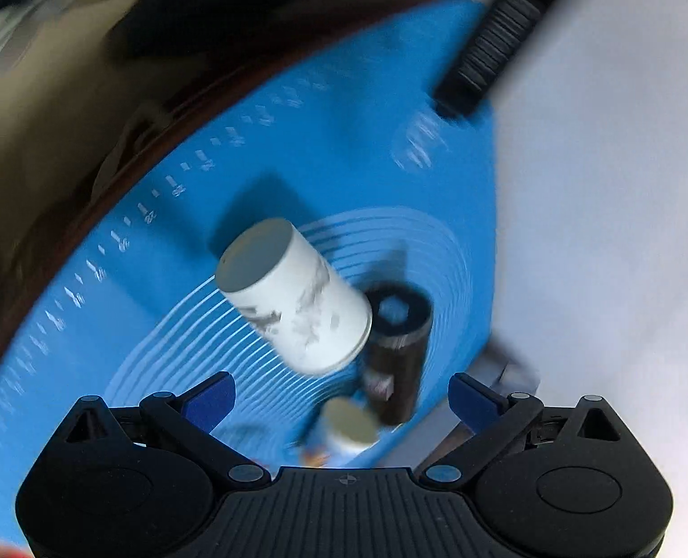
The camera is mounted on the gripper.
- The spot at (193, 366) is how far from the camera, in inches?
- 8.0 inches.
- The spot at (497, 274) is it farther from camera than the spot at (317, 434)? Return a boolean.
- True
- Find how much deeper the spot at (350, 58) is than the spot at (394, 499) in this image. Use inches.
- 4.5 inches.
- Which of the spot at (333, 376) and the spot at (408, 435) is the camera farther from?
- The spot at (408, 435).
